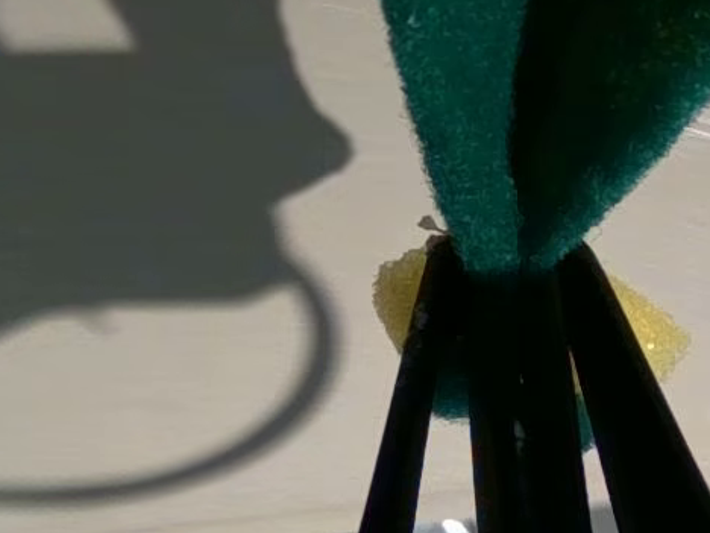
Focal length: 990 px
Pixel (32, 126) and pixel (270, 378): which is further from the camera?
Pixel (270, 378)
Please tell me the depth of pixel (674, 210) as seen from the camera. Report lengths in centimeters.
38.7 centimeters
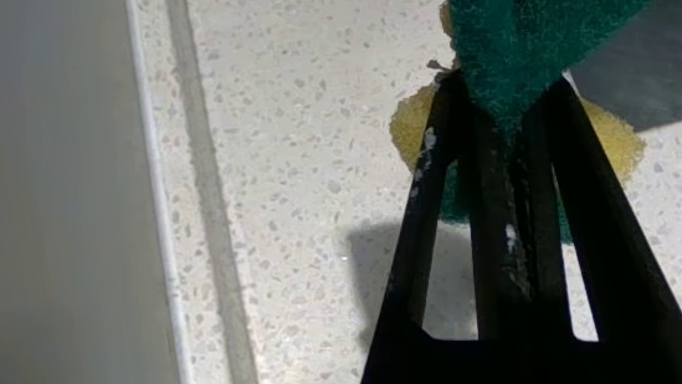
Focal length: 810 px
Pixel (186, 235) and pixel (368, 200): which is further from the camera?
Pixel (368, 200)
Please tell me the depth of pixel (183, 4) as seen from the camera. Report lengths in centimeters.
36.8 centimeters
